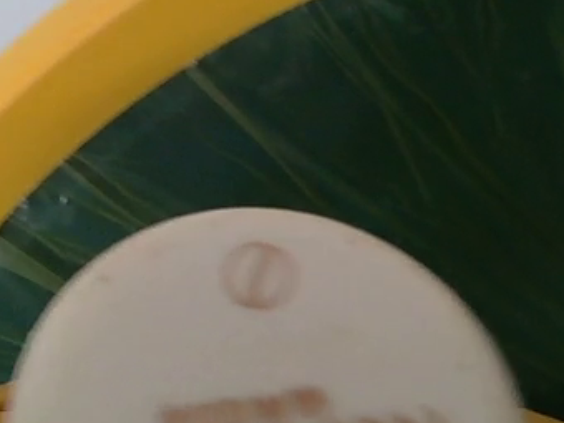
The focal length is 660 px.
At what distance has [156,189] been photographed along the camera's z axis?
0.420 feet

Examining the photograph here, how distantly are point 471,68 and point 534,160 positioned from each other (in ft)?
0.09

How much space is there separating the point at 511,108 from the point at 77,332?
9.3cm

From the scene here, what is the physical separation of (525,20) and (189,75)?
57 millimetres

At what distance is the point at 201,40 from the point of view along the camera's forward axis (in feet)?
0.36

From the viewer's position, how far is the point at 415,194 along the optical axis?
14.5cm

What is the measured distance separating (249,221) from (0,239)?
69mm

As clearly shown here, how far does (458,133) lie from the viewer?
13.1 centimetres

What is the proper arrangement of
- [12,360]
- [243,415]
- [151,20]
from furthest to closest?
1. [12,360]
2. [151,20]
3. [243,415]

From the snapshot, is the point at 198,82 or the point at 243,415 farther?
the point at 198,82

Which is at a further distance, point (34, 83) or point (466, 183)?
point (466, 183)

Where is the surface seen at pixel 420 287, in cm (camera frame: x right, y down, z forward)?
(1.4, 0.8, 6.8)

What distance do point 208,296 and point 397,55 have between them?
6.8cm

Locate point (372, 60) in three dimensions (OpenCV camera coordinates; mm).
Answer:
(16, -27, 117)

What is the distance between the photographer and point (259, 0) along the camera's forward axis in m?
0.11

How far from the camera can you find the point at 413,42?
0.11 meters

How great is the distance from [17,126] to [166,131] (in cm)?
2.7

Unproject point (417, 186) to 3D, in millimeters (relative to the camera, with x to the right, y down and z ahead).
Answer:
(29, -6, 143)

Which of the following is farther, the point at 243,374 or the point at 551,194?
the point at 551,194

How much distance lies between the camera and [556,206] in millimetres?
147

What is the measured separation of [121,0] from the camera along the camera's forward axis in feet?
0.34

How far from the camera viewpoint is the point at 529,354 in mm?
198

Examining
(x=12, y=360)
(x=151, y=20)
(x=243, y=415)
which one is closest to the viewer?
(x=243, y=415)
